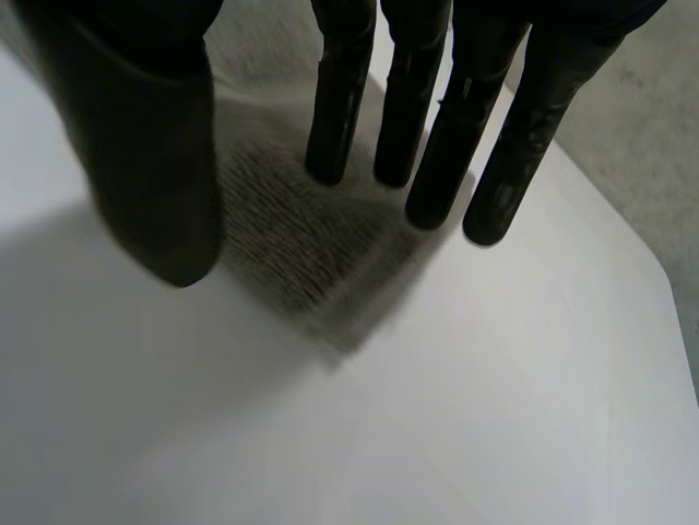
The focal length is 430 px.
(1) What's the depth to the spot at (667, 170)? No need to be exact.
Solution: 54 cm
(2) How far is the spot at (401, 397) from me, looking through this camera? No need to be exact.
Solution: 17 cm
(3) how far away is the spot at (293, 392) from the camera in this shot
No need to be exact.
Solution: 14 cm
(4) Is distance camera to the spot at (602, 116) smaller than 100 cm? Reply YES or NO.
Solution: YES
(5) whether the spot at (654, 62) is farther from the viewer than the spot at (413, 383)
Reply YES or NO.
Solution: YES
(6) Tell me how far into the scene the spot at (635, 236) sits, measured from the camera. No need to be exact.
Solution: 57 cm
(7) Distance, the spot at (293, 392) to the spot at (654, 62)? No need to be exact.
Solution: 58 cm
